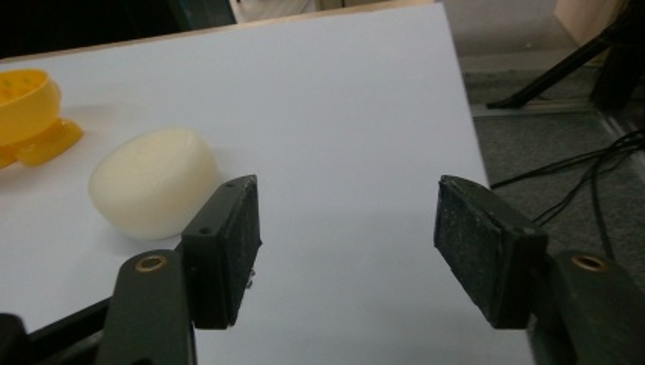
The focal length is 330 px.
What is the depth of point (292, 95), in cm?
26.7
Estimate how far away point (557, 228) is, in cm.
76.8
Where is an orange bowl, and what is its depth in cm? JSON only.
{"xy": [26, 114], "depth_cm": 23.7}
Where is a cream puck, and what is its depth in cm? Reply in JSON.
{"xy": [152, 183], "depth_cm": 16.3}
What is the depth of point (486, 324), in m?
0.12
